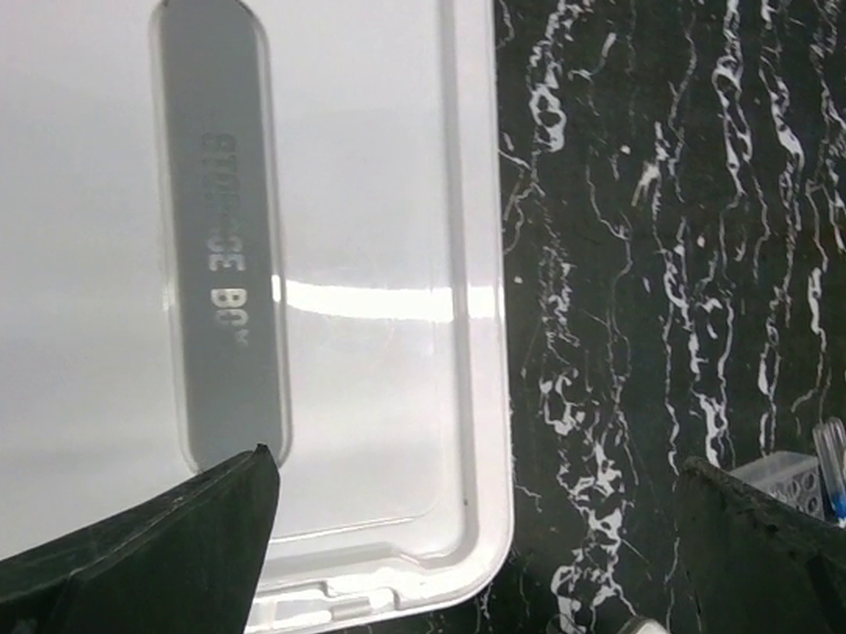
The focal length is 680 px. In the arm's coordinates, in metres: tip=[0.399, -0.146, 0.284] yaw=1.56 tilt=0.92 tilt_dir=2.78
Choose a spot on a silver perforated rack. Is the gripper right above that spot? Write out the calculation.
Silver perforated rack: pixel (784, 477)
Spot straight below the gripper: (351, 419)
Offset right in the image ≈ 0.353 m
Offset up in the image ≈ -0.064 m
Image right, in the arm's axes = (cos(yaw), sin(yaw)) = (cos(1.56), sin(1.56)) = (0.011, 1.000)
Image up, in the arm's axes = (-sin(yaw), cos(yaw)) = (-1.000, 0.011)
Move = offset right × image right + offset up × image up = 0.353 × (0.011, 1.000) + (-0.064) × (-1.000, 0.011) = (0.068, 0.352) m
New position = tip + move = (0.399, -0.146) + (0.068, 0.352) = (0.467, 0.206) m
Distance to move = √(0.068² + 0.352²) = 0.359 m
Lined up (within 0.02 m)? 0.359 ≥ 0.02, so no
